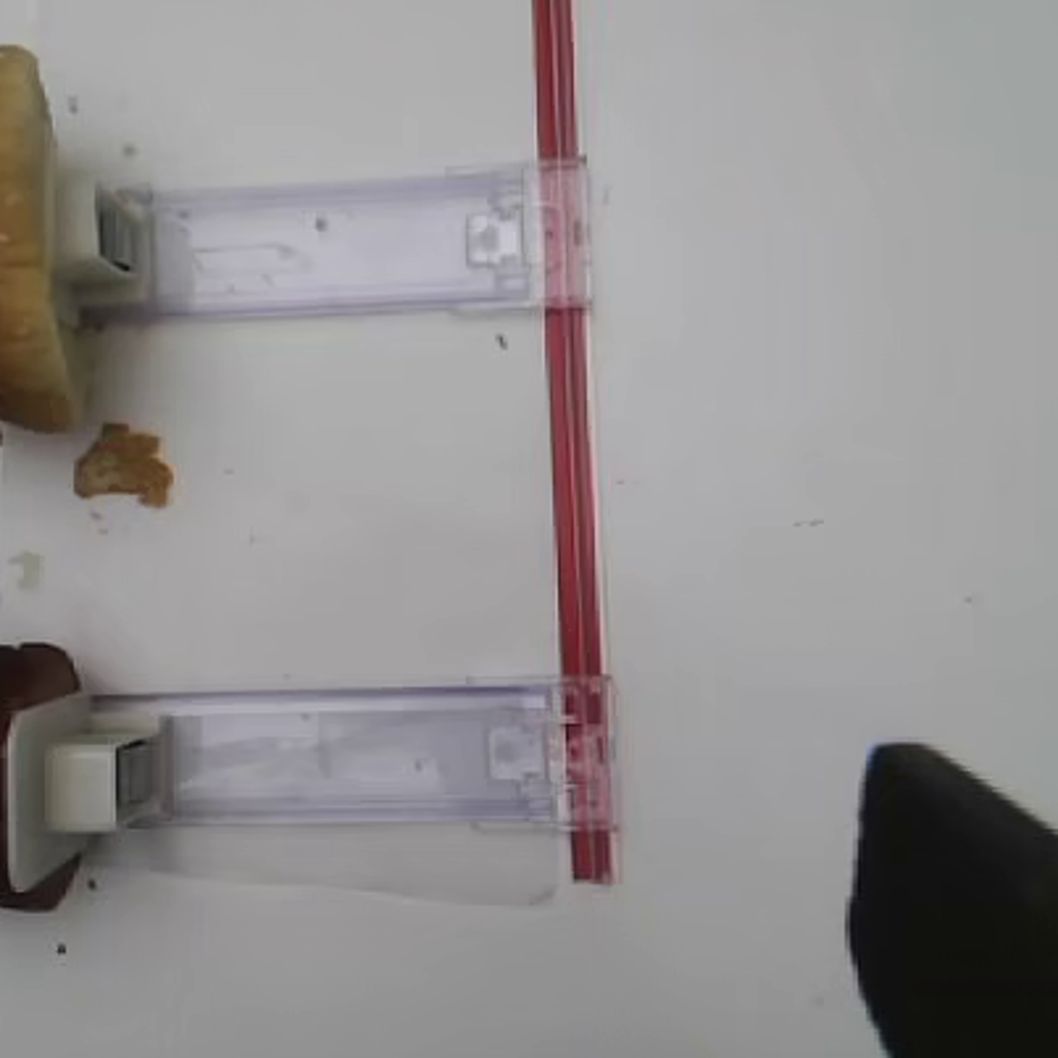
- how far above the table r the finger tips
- 215 mm
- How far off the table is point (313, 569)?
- 0 mm
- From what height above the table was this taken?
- 336 mm
